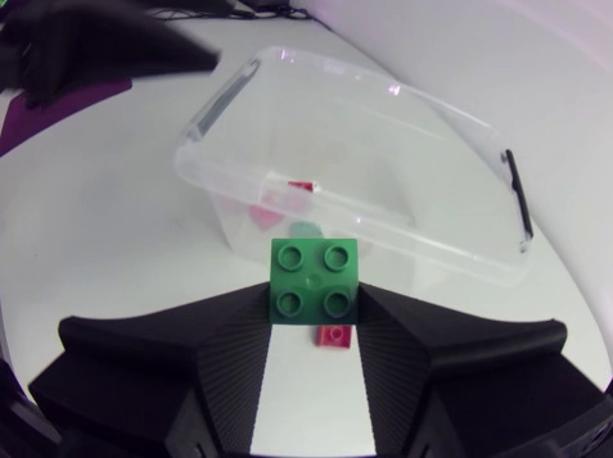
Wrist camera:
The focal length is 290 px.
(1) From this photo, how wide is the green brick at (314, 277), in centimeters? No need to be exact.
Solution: 3
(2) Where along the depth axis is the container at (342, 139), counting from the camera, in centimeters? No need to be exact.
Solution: 34
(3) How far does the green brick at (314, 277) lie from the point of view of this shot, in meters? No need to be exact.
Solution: 0.10
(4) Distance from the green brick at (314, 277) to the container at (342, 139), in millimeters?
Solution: 260
